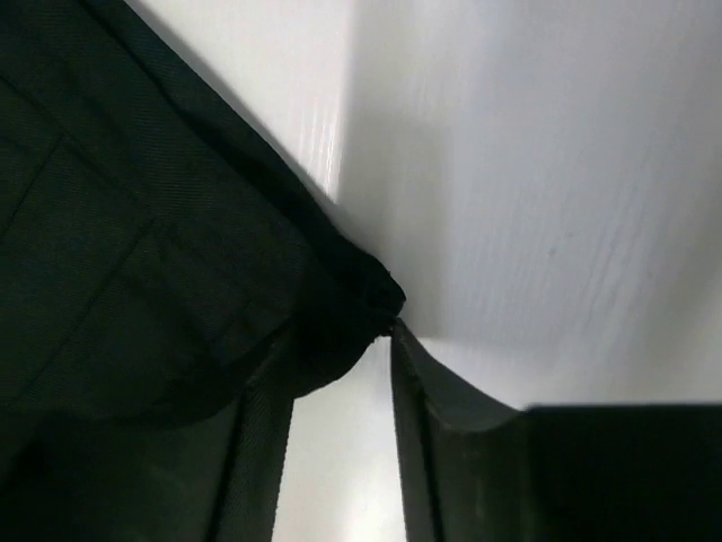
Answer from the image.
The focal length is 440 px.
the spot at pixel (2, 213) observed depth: 15.9 centimetres
